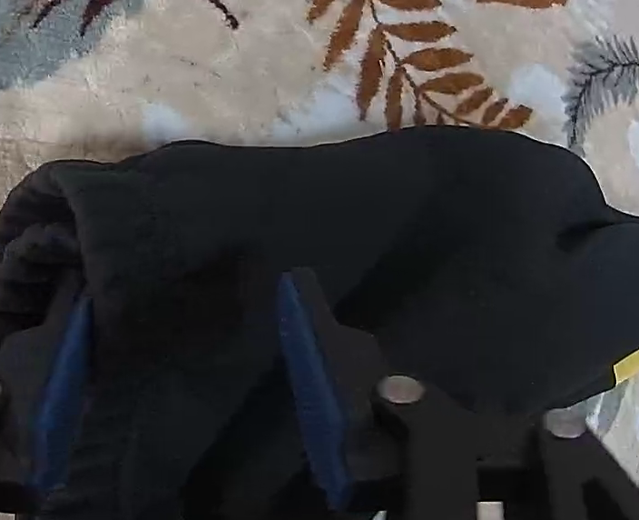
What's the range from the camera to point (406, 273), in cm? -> ~19.7 cm
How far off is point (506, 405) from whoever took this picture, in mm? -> ~236 mm
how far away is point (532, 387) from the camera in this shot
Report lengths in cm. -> ~24.4 cm
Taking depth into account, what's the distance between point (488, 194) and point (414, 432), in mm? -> ~172 mm
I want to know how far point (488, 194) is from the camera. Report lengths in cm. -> ~22.9 cm
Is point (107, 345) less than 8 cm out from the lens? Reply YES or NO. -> NO
